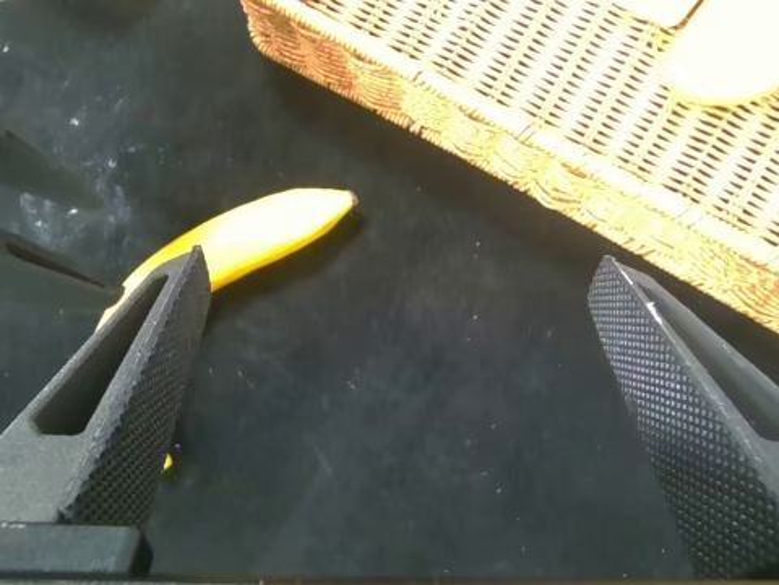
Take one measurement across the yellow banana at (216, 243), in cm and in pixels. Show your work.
Real size ≈ 3.5 cm
Endpoints: (206, 221), (234, 278)
Size in pixels = √((234 − 206)² + (278 − 221)²) = 64 px
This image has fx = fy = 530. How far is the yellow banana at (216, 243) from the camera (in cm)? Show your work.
Distance from the camera = focal length × real size ÷ size in pixels = 530 × 3.5 ÷ 64 = 29.0 cm
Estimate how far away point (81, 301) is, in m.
0.227
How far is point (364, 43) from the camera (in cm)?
24.3
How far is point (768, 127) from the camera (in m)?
0.278
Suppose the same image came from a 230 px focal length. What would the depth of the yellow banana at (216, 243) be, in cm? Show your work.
Distance from the camera = focal length × real size ÷ size in pixels = 230 × 3.5 ÷ 64 = 12.6 cm
